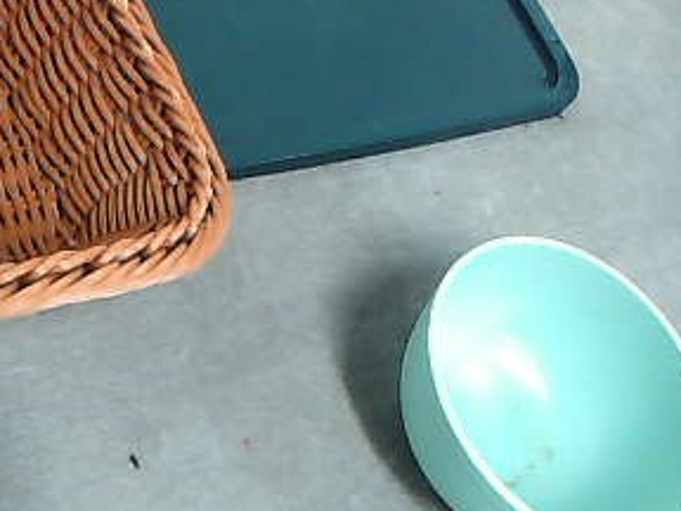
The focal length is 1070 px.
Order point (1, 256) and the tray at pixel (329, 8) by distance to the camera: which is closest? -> point (1, 256)
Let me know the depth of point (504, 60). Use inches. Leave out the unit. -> 21.6
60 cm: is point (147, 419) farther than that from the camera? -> no
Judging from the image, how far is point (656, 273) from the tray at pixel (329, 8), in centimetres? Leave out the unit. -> 19.7
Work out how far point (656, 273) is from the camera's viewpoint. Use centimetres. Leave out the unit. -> 52.8
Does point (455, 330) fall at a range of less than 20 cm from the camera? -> no
